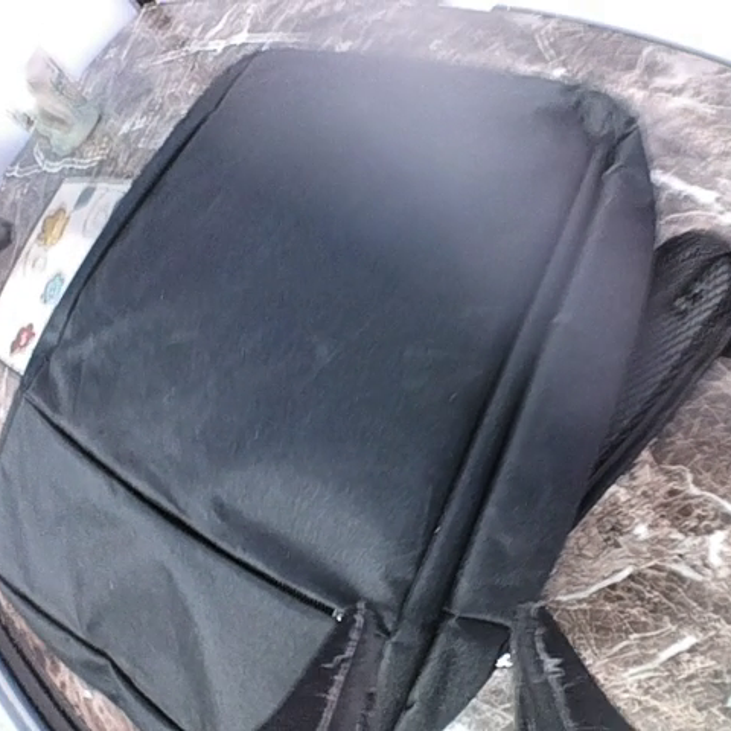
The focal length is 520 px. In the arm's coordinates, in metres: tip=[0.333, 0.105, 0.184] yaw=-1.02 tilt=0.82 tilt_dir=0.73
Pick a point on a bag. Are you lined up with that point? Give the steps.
Bag: pixel (375, 328)
Where the gripper would land, going straight down: (500, 592)
Offset right in the image: about -0.045 m
Offset up in the image: about 0.105 m
Image right, in the arm's axes = (cos(yaw), sin(yaw)) = (cos(-1.02), sin(-1.02)) = (0.523, -0.852)
Image up, in the arm's axes = (-sin(yaw), cos(yaw)) = (0.852, 0.523)
Move = offset right * image right + offset up * image up = -0.045 * (0.523, -0.852) + 0.105 * (0.852, 0.523) = (0.066, 0.093) m
Target = tip + move = (0.333, 0.105) + (0.066, 0.093) = (0.399, 0.198) m
Distance to move = sqrt(0.066^2 + 0.093^2) = 0.114 m
Lined up (within 0.02 m)? 0.114 >= 0.02, so no
